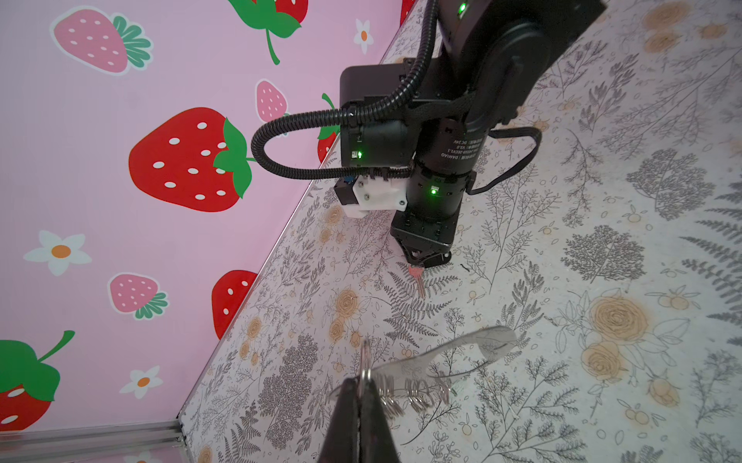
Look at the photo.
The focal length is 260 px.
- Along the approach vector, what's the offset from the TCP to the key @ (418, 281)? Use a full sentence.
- Only counting the approach direction, the key @ (418, 281) is forward of the fingertip plane by 23.8 cm.
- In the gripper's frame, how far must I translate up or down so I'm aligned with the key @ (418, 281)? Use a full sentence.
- In the gripper's own frame, the vertical correction needed to align with the key @ (418, 281) is 11.9 cm down.
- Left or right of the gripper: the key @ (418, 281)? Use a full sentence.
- To line up with the key @ (418, 281), the gripper must shift right.
